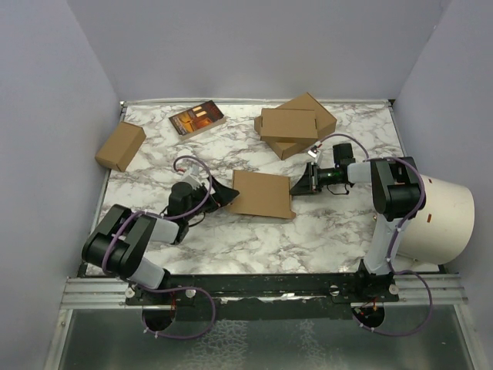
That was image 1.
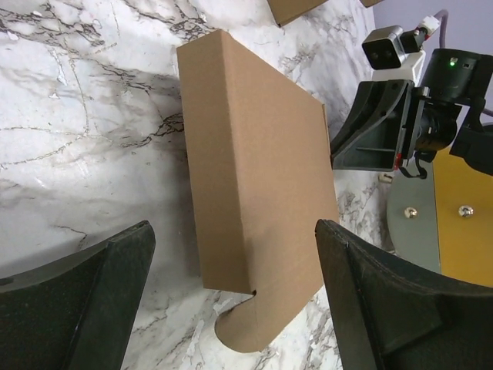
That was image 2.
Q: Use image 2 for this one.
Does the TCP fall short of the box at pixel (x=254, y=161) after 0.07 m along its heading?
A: Nope.
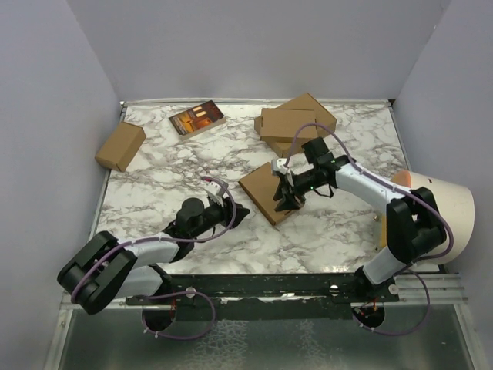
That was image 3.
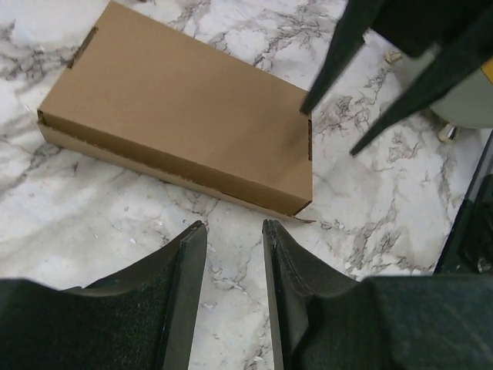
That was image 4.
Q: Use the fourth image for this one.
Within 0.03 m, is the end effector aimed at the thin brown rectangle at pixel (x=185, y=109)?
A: Nope.
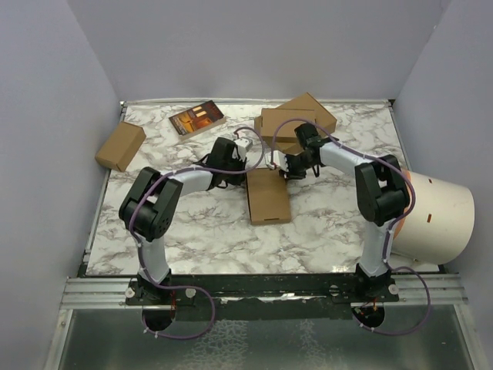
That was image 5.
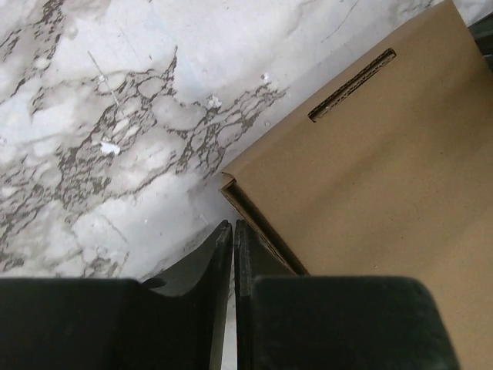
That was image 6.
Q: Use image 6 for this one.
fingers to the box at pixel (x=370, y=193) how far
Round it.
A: 0.06 m.
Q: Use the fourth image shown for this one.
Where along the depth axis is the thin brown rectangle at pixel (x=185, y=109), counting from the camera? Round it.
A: 0.23 m.
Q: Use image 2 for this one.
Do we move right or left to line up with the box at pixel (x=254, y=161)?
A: Right.
